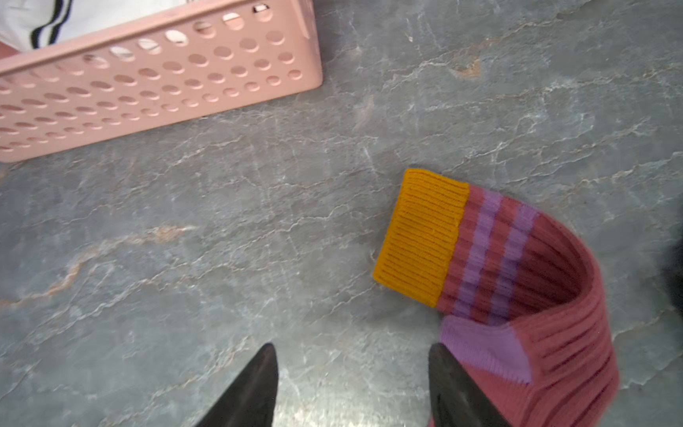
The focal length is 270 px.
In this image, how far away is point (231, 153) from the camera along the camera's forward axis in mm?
198

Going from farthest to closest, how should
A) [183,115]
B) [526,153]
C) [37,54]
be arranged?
[183,115] > [526,153] > [37,54]

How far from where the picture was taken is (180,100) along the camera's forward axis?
0.177 m

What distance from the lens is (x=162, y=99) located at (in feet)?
0.571

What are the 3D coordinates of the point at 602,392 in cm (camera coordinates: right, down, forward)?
(13.1, 8.4, 13.0)

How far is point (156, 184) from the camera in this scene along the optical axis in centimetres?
20.4

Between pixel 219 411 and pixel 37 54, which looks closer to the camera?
pixel 219 411

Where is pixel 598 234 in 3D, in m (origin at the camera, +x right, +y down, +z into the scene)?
(0.153, 0.012, 0.152)

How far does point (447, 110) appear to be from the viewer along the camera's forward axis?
177 mm

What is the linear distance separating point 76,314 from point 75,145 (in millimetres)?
118

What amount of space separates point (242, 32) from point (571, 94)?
0.203m

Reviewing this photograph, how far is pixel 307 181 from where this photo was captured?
0.606 ft

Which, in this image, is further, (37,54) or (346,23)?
(346,23)

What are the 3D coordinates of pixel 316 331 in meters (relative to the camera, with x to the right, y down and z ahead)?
(-0.015, 0.069, 0.168)

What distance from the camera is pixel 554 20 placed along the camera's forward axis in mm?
175

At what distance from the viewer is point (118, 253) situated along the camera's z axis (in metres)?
0.199

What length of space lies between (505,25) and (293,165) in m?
0.175

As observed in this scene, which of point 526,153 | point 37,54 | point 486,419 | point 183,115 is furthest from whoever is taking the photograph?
point 183,115

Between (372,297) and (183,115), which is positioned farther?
(183,115)

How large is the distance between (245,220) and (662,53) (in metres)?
0.292

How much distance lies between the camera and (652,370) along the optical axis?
0.457 feet

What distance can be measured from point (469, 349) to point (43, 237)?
0.312m

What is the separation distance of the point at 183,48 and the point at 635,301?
0.912 feet
